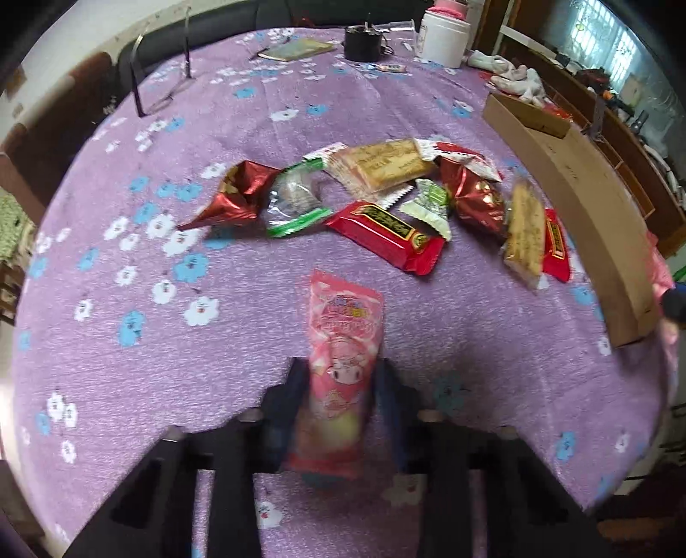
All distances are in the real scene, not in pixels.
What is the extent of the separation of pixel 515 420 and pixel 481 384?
0.035m

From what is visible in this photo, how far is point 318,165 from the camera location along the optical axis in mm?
158

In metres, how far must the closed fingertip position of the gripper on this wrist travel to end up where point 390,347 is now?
0.028

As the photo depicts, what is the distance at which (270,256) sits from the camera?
149 mm

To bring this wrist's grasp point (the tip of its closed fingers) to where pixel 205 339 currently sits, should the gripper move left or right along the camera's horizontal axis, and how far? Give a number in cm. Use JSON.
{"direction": "left", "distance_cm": 7.2}

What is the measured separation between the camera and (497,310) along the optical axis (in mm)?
142

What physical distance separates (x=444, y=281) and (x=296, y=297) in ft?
0.286

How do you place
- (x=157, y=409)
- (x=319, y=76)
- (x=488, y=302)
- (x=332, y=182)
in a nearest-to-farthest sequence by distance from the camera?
(x=157, y=409), (x=488, y=302), (x=332, y=182), (x=319, y=76)

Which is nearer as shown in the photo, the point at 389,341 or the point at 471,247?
the point at 389,341

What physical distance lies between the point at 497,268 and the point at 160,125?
370 millimetres

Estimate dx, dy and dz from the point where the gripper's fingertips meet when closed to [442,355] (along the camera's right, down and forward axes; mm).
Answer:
(56, -3, 1)

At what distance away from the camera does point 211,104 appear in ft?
0.722

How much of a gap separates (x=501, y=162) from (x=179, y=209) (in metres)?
0.283

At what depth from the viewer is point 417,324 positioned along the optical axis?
5.42 inches

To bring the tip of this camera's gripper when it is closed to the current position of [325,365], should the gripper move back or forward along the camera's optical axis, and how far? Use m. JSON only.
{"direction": "back", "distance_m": 0.021}

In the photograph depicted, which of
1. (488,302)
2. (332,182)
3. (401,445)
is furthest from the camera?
(332,182)

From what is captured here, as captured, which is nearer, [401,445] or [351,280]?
[401,445]

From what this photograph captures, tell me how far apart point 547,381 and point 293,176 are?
0.210 meters

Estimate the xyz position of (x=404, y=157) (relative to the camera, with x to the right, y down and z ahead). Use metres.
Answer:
(0.047, -0.098, 0.166)

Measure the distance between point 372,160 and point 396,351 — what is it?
0.397ft

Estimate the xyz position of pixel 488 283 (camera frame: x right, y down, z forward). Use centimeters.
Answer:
(9.6, -0.8, 14.9)

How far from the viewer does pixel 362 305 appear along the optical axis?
0.129 meters

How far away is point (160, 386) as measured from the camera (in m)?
0.116

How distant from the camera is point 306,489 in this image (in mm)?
102

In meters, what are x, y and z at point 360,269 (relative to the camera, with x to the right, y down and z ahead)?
(0.012, -0.015, 0.149)

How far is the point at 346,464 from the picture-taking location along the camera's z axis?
0.099 metres

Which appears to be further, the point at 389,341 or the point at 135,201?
the point at 135,201
